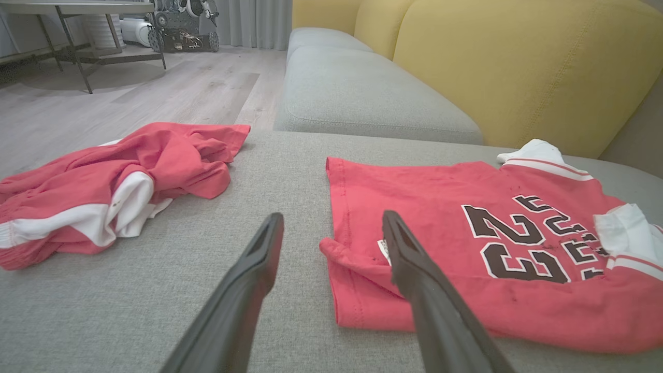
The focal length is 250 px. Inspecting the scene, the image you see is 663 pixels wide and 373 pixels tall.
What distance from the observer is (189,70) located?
206.6 centimetres

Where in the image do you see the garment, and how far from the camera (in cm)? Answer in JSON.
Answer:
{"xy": [414, 207], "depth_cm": 26.3}

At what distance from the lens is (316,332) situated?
176 millimetres

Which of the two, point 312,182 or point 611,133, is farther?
point 611,133

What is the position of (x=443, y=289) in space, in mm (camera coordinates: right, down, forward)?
(31, 25, 68)

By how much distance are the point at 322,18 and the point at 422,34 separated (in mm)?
1704

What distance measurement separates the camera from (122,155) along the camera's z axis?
25.9 cm

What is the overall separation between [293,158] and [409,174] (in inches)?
6.19

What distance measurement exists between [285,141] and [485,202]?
29.2 centimetres

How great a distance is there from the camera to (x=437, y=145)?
0.448m

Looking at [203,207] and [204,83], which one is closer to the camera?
[203,207]

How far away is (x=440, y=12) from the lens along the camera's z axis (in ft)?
3.310

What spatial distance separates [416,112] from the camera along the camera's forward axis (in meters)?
0.661

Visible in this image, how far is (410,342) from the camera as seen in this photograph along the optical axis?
177 millimetres

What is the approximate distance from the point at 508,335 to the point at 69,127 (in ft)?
5.521

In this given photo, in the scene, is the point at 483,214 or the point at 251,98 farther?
the point at 251,98

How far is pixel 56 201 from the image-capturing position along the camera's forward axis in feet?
0.640

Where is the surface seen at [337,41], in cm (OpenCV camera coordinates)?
(4.2, -107.7, 173.0)
